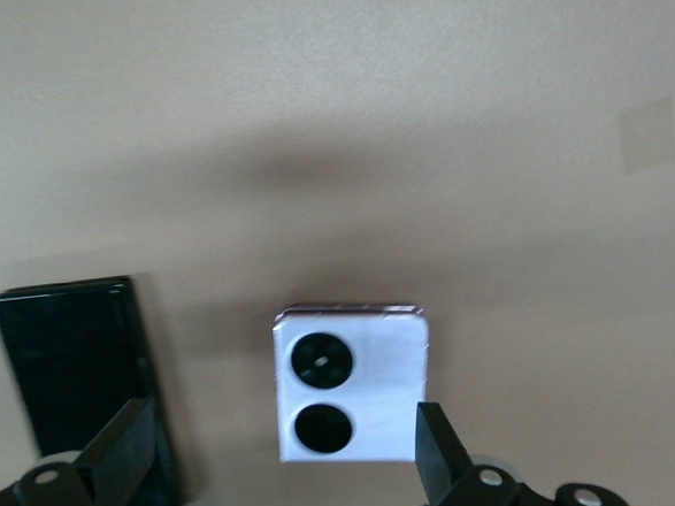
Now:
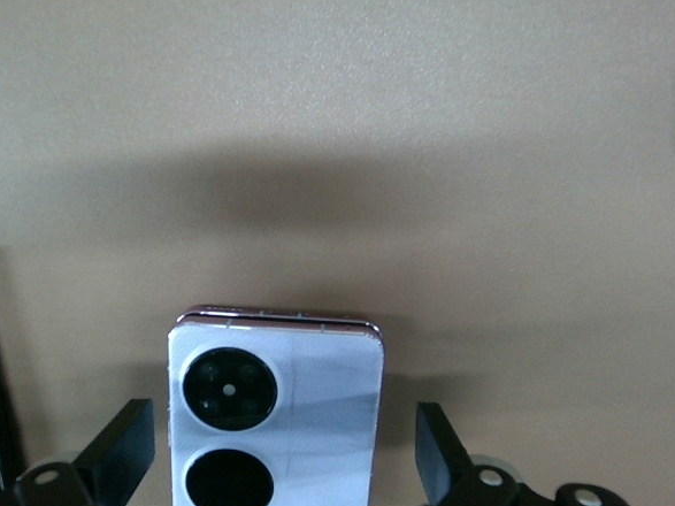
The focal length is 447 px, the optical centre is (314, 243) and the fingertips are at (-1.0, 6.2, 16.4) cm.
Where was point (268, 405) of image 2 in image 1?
[348, 370]
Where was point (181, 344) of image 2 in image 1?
[285, 332]
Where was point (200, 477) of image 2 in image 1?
[303, 424]
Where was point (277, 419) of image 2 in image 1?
[355, 379]
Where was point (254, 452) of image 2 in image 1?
[340, 404]
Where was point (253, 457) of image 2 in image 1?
[339, 407]
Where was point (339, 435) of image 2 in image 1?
[399, 388]
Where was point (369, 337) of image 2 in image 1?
[415, 319]
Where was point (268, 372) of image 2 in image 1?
[347, 347]
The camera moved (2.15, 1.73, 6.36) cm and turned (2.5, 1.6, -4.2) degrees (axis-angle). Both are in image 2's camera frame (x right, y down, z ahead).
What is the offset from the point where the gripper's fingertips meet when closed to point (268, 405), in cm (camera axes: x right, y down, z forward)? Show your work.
In image 1: (348, 370)
Lens distortion: small
Corrected for the turn = (348, 370) rotated by (-2.5, -1.6, 4.2) degrees = (326, 393)
Parallax in x = 326 − 268 = 58 px
Pixels from centre = 326 − 314 = 12 px
Depth = (focal length × move right − pixels from centre × move ahead) / parallax = (447 × 2.15 − 12 × 6.36) / 58 = (961.05 − 76.32) / 58 = 884.73 / 58 = 15.3 cm
Right of the camera = (x − centre x) × depth / focal length = (268 − 314) × 15.3 / 447 = -1.6 cm
Down from the camera = (y − centre y) × depth / focal length = (405 − 243) × 15.3 / 447 = 5.5 cm
From the fingertips = (right, down, depth) − fingertips = (-1.6, 5.5, 15.3) − (-1.0, 6.2, 16.4) = (-0.6, -0.7, -1.1) cm
Is that point where the fingertips would close? yes
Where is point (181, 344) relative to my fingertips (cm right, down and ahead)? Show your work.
In image 1: (285, 332)
Lens distortion: small
Corrected for the turn = (285, 332) rotated by (-2.5, -1.6, 4.2) degrees = (265, 350)
Parallax in x = 265 − 181 = 84 px
Pixels from centre = 265 − 314 = -49 px
Depth = (focal length × move right − pixels from centre × move ahead) / parallax = (447 × 2.15 − (-49) × 6.36) / 84 = (961.05 − (-311.64)) / 84 = 1272.69 / 84 = 15.2 cm
Right of the camera = (x − centre x) × depth / focal length = (181 − 314) × 15.2 / 447 = -4.5 cm
Down from the camera = (y − centre y) × depth / focal length = (344 − 243) × 15.2 / 447 = 3.4 cm
From the fingertips = (right, down, depth) − fingertips = (-4.5, 3.4, 15.2) − (-1.0, 6.2, 16.4) = (-3.5, -2.8, -1.2) cm
Is that point where the fingertips would close? no
